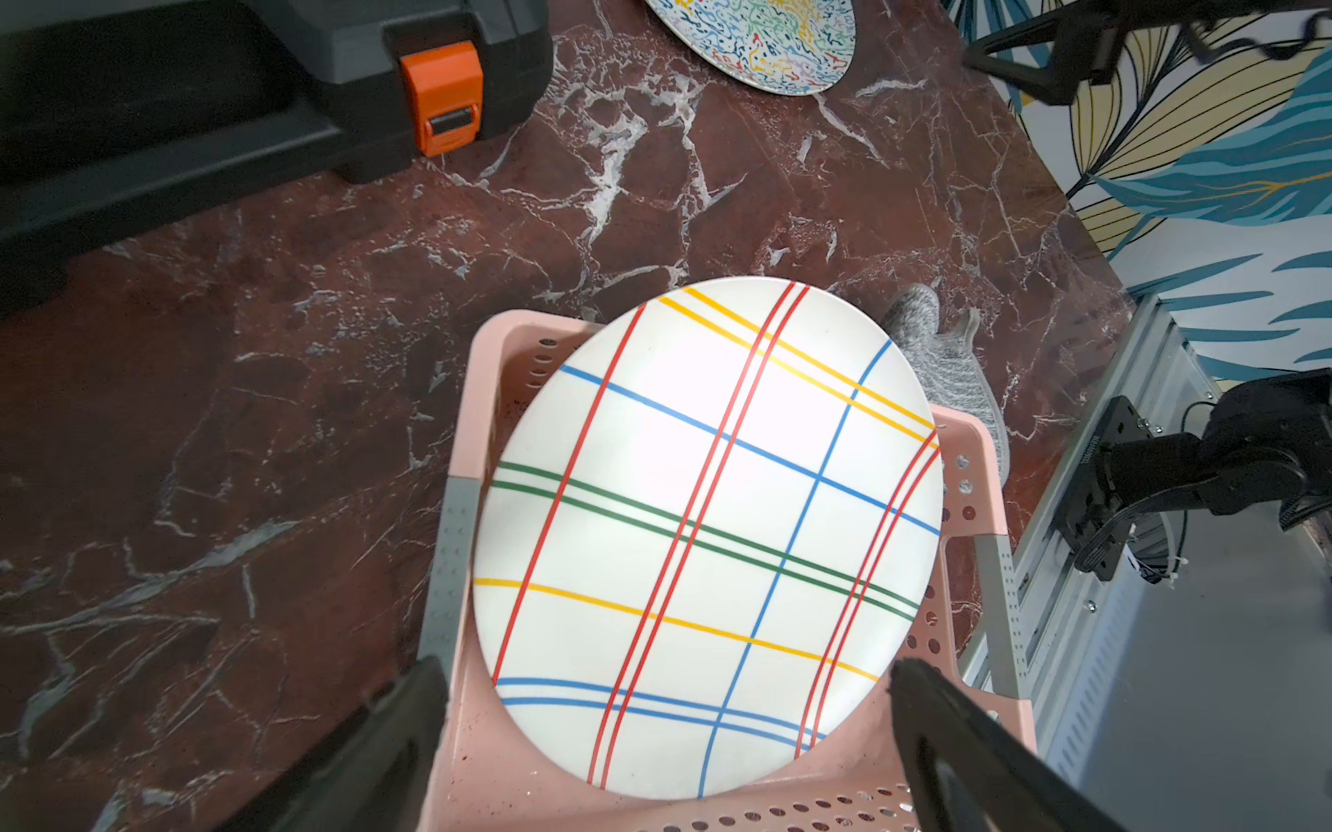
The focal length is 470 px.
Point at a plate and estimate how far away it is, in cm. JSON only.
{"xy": [700, 570], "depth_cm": 23.5}
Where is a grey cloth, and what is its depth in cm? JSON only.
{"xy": [941, 356], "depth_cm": 36.2}
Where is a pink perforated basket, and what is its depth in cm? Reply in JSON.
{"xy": [497, 787], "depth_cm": 21.8}
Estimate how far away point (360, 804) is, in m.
0.073
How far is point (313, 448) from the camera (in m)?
0.221
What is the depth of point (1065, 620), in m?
0.393
